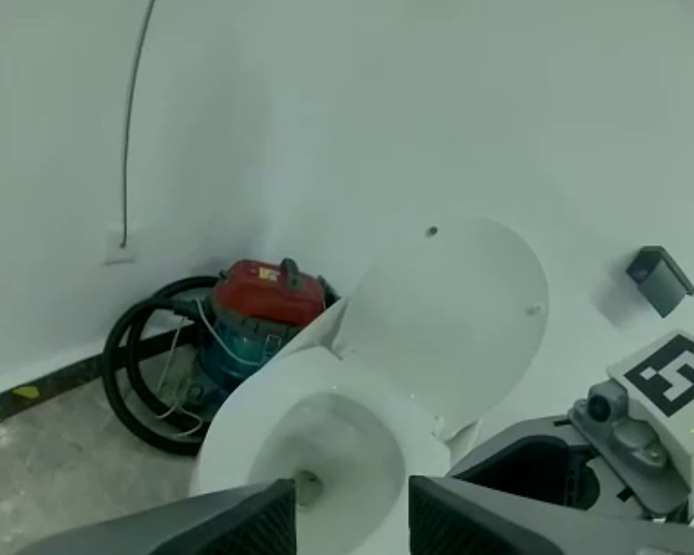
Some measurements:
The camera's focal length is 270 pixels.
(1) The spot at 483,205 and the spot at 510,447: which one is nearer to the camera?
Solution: The spot at 510,447.
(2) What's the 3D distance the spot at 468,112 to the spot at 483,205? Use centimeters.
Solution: Approximately 29.3cm.
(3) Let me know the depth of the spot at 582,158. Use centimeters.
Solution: Approximately 64.1cm.
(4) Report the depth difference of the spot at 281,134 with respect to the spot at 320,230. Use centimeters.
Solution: Approximately -18.9cm.
